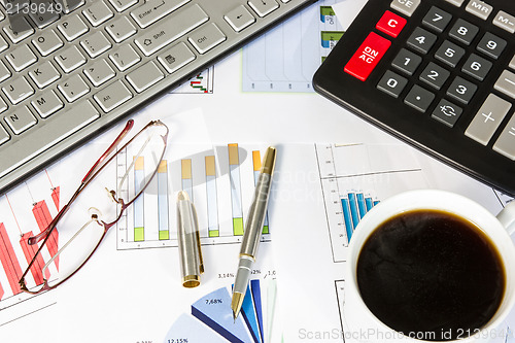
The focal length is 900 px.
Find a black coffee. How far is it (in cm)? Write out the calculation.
Pixel: (431, 275)
Edge pixels: (359, 255), (502, 295)
Span in the image = sqrt((502 - 359)^2 + (295 - 255)^2) = 148 px
True span: about 7.5 cm
Depth = focal length * true span / span in the image = 900 * 7.5 / 148 = 45.6 cm
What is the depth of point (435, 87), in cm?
53.5
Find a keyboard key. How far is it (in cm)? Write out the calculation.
Pixel: (171, 29)
Edge pixels: (139, 47), (202, 10)
Span in the image = sqrt((202 - 139)^2 + (47 - 10)^2) = 73 px
True span: about 4.6 cm
Depth = focal length * true span / span in the image = 900 * 4.6 / 73 = 56.7 cm
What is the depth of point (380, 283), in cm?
45.5
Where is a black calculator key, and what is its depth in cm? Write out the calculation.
Pixel: (487, 118)
Edge pixels: (474, 139), (502, 99)
Span in the image = sqrt((502 - 474)^2 + (139 - 99)^2) = 49 px
True span: about 2.9 cm
Depth = focal length * true span / span in the image = 900 * 2.9 / 49 = 53.3 cm
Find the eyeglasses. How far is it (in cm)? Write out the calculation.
Pixel: (95, 206)
Edge pixels: (27, 290), (163, 124)
Span in the image = sqrt((163 - 27)^2 + (290 - 124)^2) = 215 px
True span: about 13.0 cm
Depth = focal length * true span / span in the image = 900 * 13.0 / 215 = 54.4 cm
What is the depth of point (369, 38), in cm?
55.6
